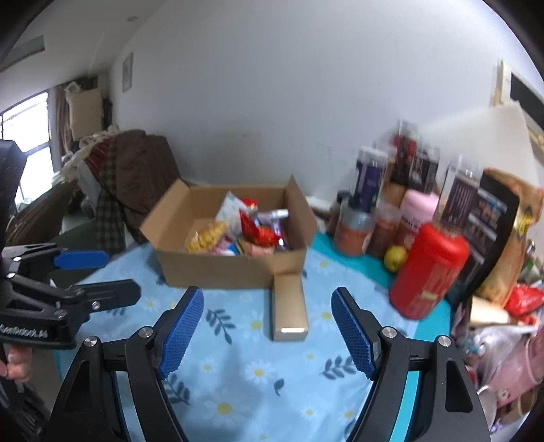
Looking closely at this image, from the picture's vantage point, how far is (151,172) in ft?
2.583

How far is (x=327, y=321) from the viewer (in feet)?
0.957

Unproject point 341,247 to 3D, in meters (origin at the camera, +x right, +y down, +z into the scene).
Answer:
(0.152, 0.032, 0.420)

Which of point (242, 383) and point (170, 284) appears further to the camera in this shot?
point (170, 284)

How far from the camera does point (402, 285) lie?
0.294 m

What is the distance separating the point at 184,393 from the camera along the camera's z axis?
0.182m

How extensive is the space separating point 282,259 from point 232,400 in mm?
207

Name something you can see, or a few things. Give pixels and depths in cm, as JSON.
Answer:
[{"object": "carton", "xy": [217, 270], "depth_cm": 30.5}, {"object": "gold box", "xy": [289, 311], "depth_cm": 26.8}]

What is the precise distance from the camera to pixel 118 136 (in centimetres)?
65.8

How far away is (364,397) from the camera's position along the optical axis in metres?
0.178

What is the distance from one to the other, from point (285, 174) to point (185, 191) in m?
0.363

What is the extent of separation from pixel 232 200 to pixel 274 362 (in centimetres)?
34.2

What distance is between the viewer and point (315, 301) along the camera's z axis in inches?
12.78

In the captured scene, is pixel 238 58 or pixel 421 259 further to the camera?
pixel 238 58

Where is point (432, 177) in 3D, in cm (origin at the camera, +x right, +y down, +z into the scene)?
(33.9, -11.3, 32.2)

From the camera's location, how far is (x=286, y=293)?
29.5cm

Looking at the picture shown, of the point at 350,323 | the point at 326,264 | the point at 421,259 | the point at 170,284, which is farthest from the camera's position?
the point at 326,264

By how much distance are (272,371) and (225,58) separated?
972mm
